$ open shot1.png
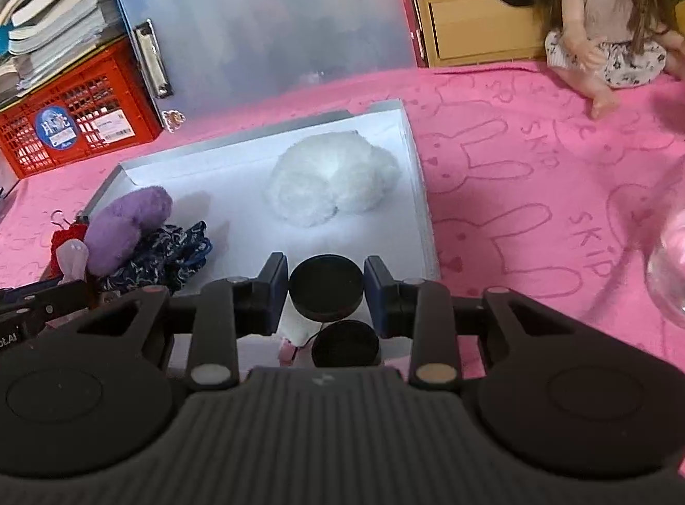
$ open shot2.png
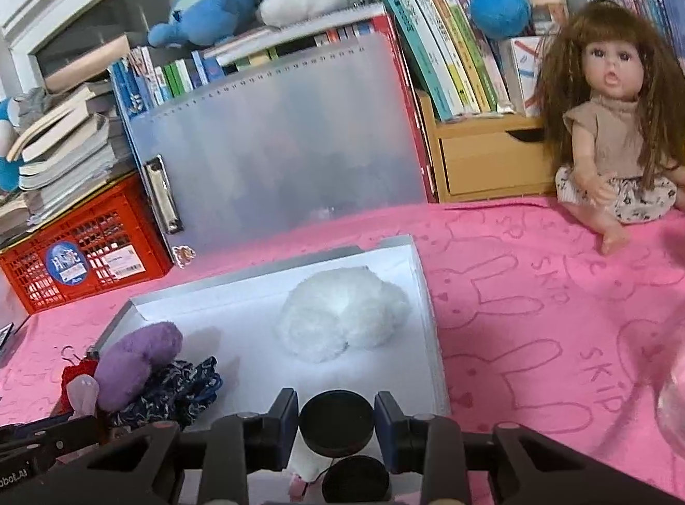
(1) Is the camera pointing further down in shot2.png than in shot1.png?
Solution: No
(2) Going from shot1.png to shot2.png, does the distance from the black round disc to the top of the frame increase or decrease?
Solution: Increase
